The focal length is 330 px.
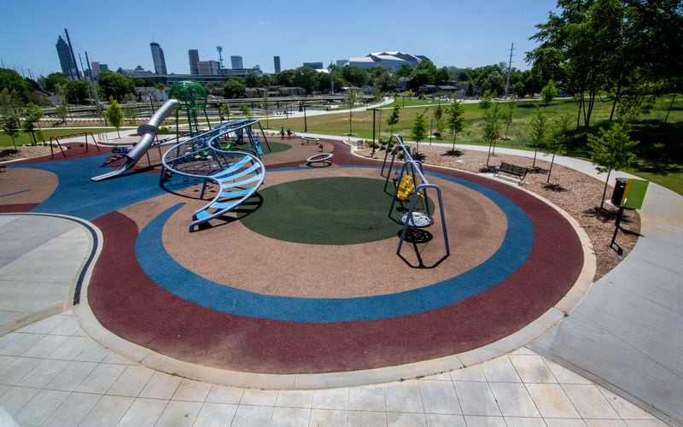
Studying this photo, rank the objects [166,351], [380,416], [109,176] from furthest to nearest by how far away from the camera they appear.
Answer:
[109,176] → [166,351] → [380,416]

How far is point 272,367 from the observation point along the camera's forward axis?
24.7 ft

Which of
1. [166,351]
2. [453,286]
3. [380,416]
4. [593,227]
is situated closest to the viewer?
[380,416]

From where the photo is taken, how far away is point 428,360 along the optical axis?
7648mm

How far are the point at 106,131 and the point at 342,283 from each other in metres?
56.3

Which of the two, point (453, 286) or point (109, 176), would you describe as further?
point (109, 176)

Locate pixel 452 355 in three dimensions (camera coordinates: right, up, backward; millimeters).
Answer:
(2644, -3373, -7801)

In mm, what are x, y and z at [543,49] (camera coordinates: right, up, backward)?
(25799, 20890, -42000)

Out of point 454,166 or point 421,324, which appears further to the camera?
point 454,166

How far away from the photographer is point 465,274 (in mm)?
11227

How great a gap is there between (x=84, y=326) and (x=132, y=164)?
1944cm

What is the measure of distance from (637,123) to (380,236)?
39798 mm

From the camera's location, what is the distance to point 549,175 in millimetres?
21578

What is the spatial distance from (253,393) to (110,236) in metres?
11.9

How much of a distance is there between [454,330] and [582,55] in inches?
1448

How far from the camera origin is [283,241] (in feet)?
45.0

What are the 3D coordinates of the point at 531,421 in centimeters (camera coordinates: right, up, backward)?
(360, -394, -623)

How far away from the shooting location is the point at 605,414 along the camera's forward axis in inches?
250

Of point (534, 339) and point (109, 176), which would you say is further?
point (109, 176)

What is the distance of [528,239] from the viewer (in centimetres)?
1374

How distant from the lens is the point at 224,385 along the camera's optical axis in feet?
23.2

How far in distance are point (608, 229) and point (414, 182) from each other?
8.54 meters

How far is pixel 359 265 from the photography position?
466 inches
